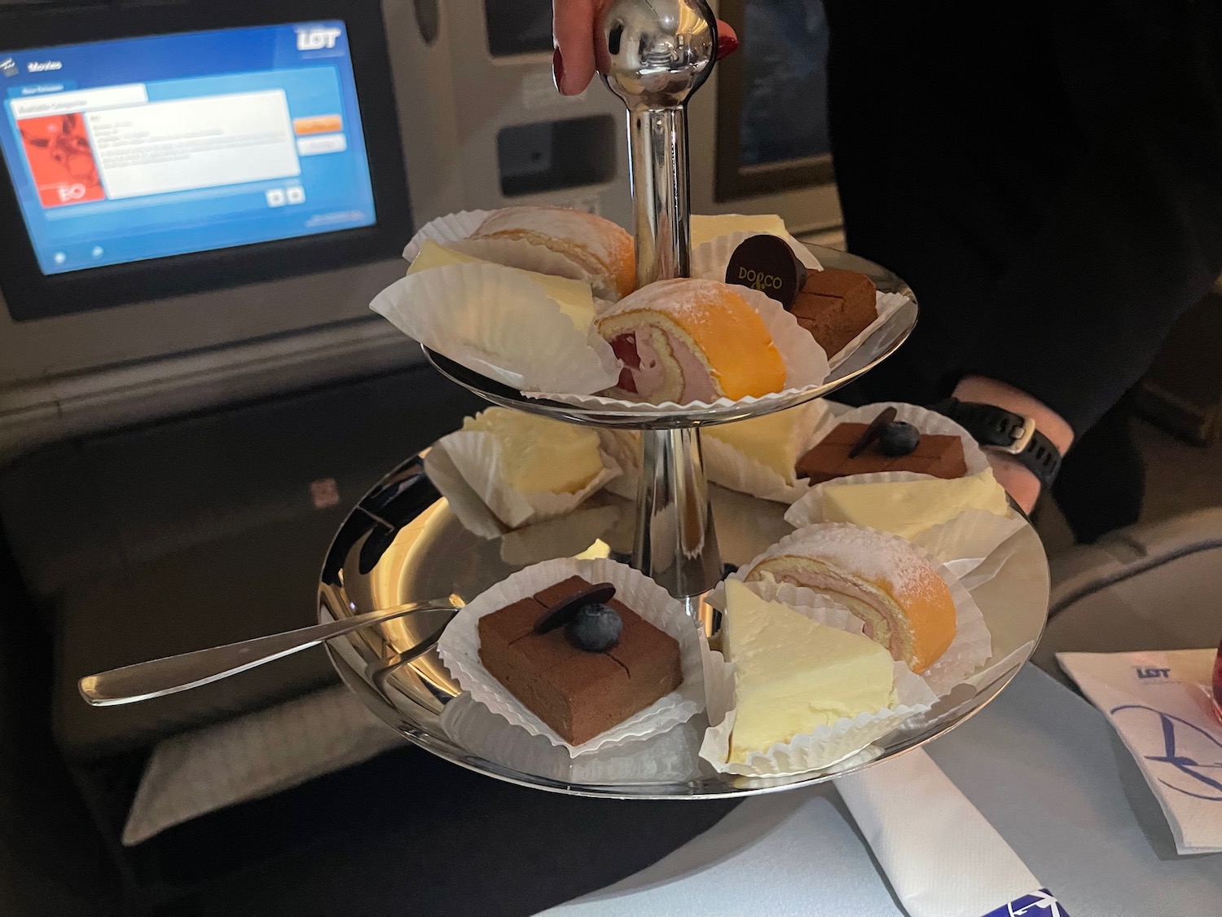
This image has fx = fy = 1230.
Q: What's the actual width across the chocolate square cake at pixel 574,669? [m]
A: Best guess: 0.050 meters.
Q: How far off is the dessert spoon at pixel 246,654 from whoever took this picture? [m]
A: Roughly 0.409 meters.
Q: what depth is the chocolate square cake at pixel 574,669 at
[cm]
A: Roughly 38.5 centimeters.
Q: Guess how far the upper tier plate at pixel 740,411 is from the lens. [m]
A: I'd say 0.371 meters.
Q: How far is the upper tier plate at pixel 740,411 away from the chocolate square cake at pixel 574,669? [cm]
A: They're about 9.5 centimeters apart.
